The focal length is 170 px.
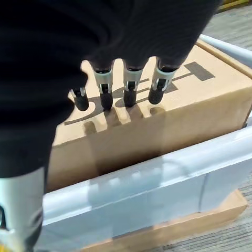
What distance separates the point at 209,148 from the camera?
0.16 metres

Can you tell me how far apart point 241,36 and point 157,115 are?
1.10 metres

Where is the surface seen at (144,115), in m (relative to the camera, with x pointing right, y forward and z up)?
(0.015, 0.141, 0.009)

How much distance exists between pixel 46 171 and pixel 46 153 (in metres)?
0.01

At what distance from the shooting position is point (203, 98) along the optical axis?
14.4 centimetres

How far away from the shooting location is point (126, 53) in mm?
73

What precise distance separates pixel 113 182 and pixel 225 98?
11.7 cm

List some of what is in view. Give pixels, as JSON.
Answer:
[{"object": "plastic box", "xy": [166, 179]}]

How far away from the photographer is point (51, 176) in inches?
6.10

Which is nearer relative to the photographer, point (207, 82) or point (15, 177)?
point (15, 177)

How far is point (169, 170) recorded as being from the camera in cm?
15.5

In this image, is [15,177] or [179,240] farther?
[179,240]

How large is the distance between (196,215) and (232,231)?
20.3 cm

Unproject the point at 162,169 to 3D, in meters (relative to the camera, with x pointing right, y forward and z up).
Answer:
(0.033, 0.155, -0.039)

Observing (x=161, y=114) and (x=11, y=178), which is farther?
(x=161, y=114)

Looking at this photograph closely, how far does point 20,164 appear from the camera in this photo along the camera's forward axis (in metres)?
0.06

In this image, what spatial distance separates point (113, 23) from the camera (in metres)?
0.06

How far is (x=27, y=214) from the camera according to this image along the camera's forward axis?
0.230 feet
